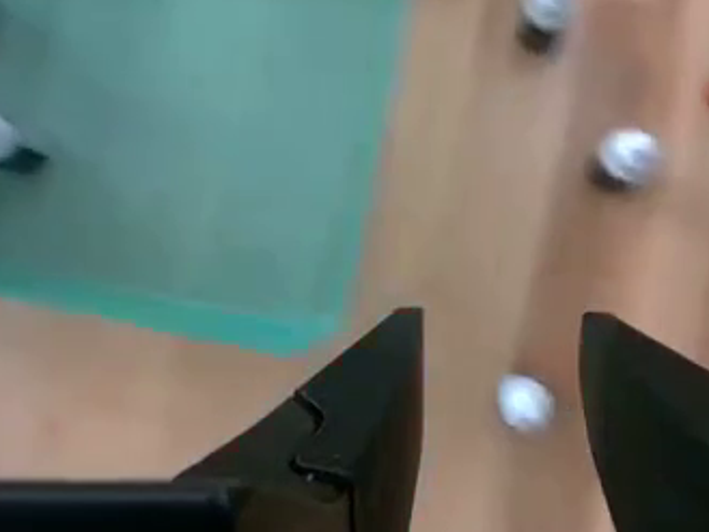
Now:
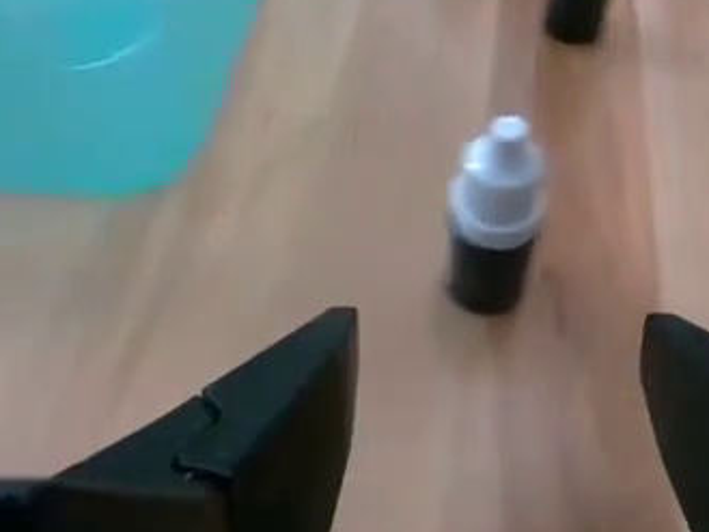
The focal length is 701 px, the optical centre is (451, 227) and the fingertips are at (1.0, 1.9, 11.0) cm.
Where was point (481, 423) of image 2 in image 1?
[501, 500]
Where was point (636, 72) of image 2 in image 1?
[650, 227]
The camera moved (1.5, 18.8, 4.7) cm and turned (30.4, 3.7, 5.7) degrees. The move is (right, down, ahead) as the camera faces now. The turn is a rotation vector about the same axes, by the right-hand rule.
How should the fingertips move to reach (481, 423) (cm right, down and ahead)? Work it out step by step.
Same point in image 1: (501, 500)
Lens distortion: small
Without the rotation = (501, 500) rotated by (-30.4, -3.7, -5.7) degrees = (533, 1100)
Shift in y = 1100 - 423 = 677 px
Pixels from centre = 1100 - 227 = 873 px
Depth = (focal length * move down - pixels from centre * move ahead) / shift = (701 * 18.8 - 873 * 4.7) / 677 = (13178.8 - 4103.1) / 677 = 9075.7 / 677 = 13.4 cm
Right of the camera = (x - centre x) * depth / focal length = (481 - 451) * 13.4 / 701 = 0.6 cm
Down from the camera = (y - centre y) * depth / focal length = (423 - 227) * 13.4 / 701 = 3.7 cm
From the fingertips = (right, down, depth) - fingertips = (0.6, 3.7, 13.4) - (1.0, 1.9, 11.0) = (-0.4, 1.8, 2.4) cm
Would closing now pinch that exact spot? no
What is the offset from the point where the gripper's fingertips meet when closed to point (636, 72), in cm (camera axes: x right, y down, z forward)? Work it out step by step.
Same point in image 1: (650, 227)
Lens distortion: small
Without the rotation = (650, 227) rotated by (-30.4, -3.7, -5.7) degrees = (646, 612)
Shift in y = 612 - 72 = 540 px
Pixels from centre = 612 - 227 = 385 px
Depth = (focal length * move down - pixels from centre * move ahead) / shift = (701 * 18.8 - 385 * 4.7) / 540 = (13178.8 - 1809.5) / 540 = 11369.3 / 540 = 21.1 cm
Right of the camera = (x - centre x) * depth / focal length = (636 - 451) * 21.1 / 701 = 5.6 cm
Down from the camera = (y - centre y) * depth / focal length = (72 - 227) * 21.1 / 701 = -4.7 cm
From the fingertips = (right, down, depth) - fingertips = (5.6, -4.7, 21.1) - (1.0, 1.9, 11.0) = (4.6, -6.6, 10.1) cm
Would closing now pinch that exact spot? no
